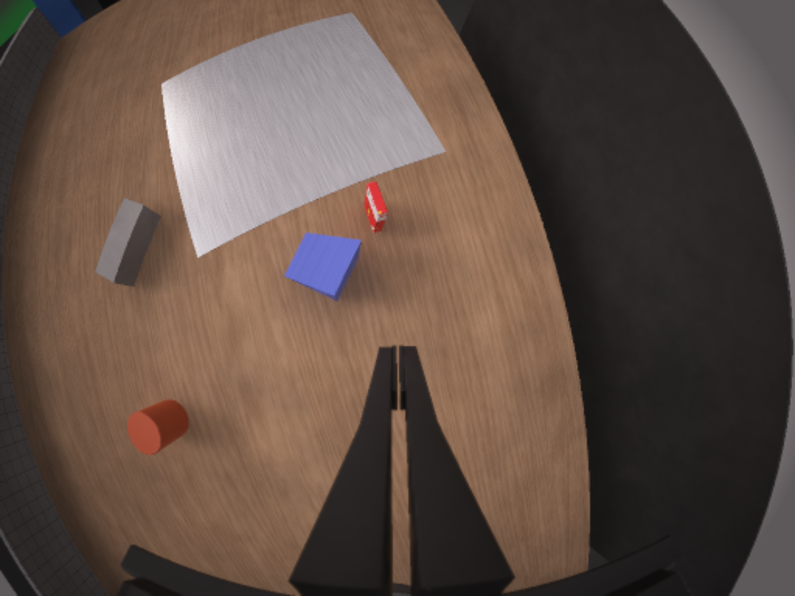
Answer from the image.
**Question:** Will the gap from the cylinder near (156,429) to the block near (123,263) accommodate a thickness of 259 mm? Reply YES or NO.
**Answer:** NO

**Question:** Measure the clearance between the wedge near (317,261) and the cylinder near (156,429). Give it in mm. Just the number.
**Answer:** 166

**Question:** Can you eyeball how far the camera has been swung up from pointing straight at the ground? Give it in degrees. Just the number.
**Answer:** 10

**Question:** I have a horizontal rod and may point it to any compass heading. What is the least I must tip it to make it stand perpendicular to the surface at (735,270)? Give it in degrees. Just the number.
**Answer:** 0

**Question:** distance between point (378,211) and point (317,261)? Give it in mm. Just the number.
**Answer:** 63

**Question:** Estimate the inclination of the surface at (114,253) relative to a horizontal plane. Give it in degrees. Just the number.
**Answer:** 2

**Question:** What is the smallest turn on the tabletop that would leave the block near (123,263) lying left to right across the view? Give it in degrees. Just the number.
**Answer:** 70

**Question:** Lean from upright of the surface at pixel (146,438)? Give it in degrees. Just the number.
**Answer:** 90

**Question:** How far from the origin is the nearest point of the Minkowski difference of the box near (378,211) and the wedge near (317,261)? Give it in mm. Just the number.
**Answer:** 26

